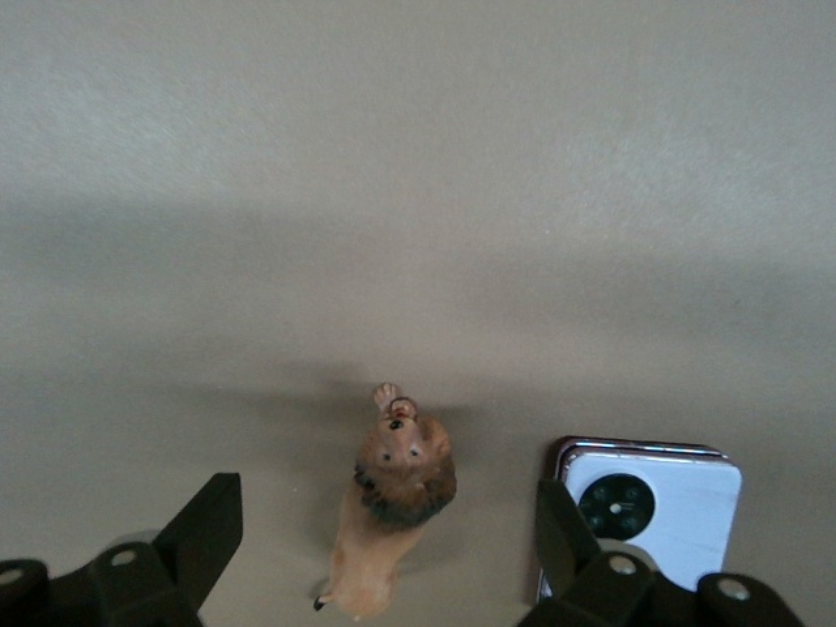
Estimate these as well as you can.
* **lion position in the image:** <387, 515>
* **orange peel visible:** No.
